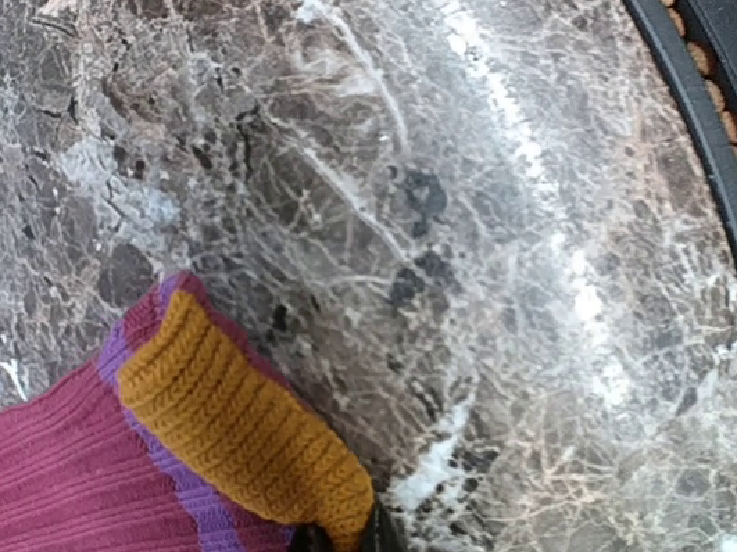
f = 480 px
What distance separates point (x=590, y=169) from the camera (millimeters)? 88 millimeters
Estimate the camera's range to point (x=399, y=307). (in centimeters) 9.3 centimeters
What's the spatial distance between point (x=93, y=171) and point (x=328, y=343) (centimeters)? 6.9 centimeters
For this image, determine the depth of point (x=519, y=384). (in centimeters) 9.2 centimeters
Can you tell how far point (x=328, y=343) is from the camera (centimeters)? 9.5 centimeters
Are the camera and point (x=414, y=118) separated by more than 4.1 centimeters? yes
